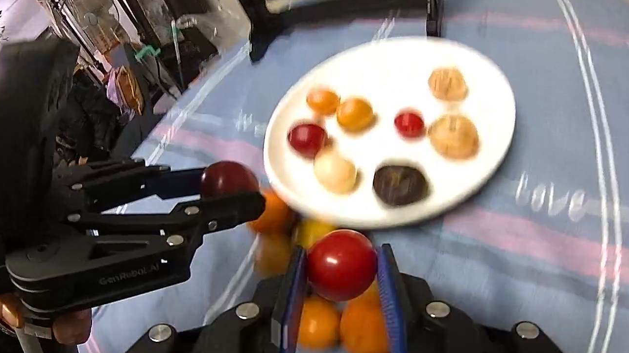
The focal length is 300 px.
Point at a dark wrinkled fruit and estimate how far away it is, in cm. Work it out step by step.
Pixel: (400, 186)
Edges: (373, 185), (428, 185)
Size in pixels = 428 − 373 = 55 px
True size ≈ 4.5 cm
Depth = focal length × true size ÷ size in pixels = 300 × 4.5 ÷ 55 = 24.5 cm
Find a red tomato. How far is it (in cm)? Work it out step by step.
Pixel: (343, 260)
Edges: (327, 234), (357, 296)
Size in pixels = √((357 − 327)² + (296 − 234)²) = 69 px
True size ≈ 2.8 cm
Depth = focal length × true size ÷ size in pixels = 300 × 2.8 ÷ 69 = 12.2 cm
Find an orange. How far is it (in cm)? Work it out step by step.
Pixel: (275, 219)
Edges: (264, 233), (280, 198)
Size in pixels = √((280 − 264)² + (233 − 198)²) = 38 px
True size ≈ 3.4 cm
Depth = focal length × true size ÷ size in pixels = 300 × 3.4 ÷ 38 = 26.8 cm
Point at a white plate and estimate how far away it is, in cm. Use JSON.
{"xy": [390, 73], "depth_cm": 35.3}
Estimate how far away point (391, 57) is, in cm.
35.5
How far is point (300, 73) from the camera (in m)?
0.43
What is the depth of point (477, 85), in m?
0.28
